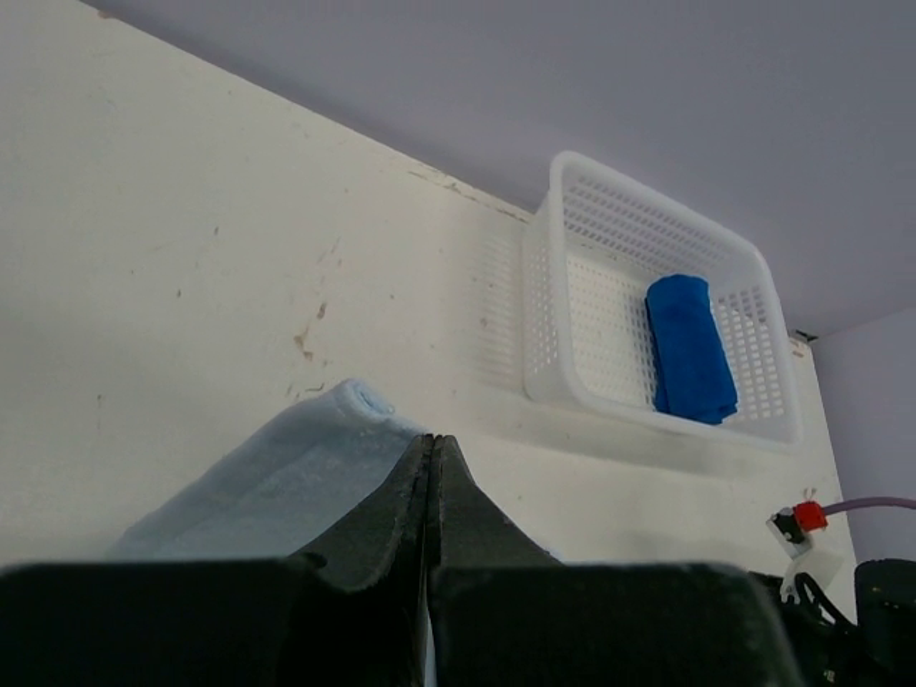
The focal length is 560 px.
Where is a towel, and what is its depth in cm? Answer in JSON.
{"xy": [694, 390], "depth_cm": 60.4}
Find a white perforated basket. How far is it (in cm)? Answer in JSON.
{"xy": [603, 236], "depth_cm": 63.5}
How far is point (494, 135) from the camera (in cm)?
55.2
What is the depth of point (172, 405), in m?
0.378
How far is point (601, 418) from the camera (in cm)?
59.3
